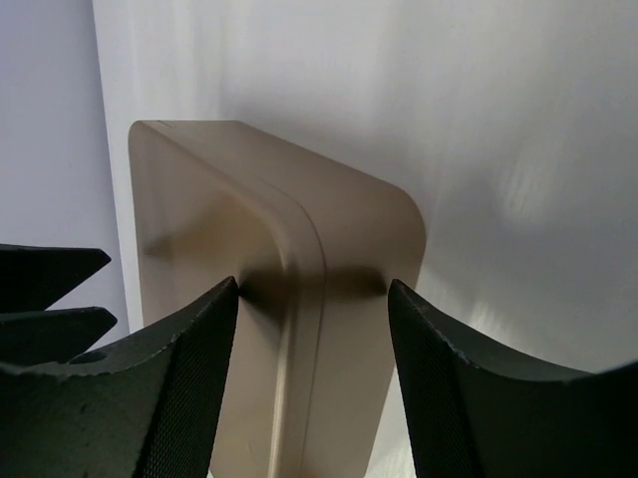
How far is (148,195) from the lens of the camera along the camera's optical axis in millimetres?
222

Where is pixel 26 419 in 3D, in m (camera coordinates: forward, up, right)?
(0.043, -0.020, -0.033)

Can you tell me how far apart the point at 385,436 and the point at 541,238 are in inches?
5.17

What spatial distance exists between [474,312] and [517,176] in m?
0.052

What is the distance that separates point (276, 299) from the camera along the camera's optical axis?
0.124 meters

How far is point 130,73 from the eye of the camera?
0.433m

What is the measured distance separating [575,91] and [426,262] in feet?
0.251

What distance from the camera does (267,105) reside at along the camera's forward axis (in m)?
0.227

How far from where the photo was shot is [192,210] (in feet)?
0.563

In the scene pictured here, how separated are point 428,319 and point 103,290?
28.93 inches

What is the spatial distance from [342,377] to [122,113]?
1.570 feet

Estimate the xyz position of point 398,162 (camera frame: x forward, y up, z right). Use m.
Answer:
(0.159, 0.031, 0.032)

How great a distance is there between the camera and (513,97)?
0.120 meters

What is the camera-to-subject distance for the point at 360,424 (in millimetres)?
182

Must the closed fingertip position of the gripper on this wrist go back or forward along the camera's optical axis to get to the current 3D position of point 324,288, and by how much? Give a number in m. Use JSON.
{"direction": "back", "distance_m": 0.026}

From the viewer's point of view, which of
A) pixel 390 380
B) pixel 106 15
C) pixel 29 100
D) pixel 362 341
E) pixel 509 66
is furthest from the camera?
pixel 29 100

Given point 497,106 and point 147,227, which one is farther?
point 147,227

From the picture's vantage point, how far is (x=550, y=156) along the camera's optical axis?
11.4 cm

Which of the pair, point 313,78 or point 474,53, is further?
point 313,78

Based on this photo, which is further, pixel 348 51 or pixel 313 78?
pixel 313 78

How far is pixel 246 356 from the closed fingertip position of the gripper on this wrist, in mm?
38

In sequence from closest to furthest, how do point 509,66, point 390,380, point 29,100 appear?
point 509,66 < point 390,380 < point 29,100

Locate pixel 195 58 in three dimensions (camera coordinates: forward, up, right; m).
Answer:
(0.292, 0.136, -0.094)

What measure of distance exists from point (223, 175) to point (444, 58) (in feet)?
0.296

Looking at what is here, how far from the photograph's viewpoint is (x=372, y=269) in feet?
0.447

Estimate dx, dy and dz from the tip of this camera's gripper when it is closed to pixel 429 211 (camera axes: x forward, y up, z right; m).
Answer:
(0.002, 0.028, 0.045)

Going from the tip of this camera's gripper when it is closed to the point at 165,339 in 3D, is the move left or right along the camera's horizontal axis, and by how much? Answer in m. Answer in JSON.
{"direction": "left", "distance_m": 0.031}
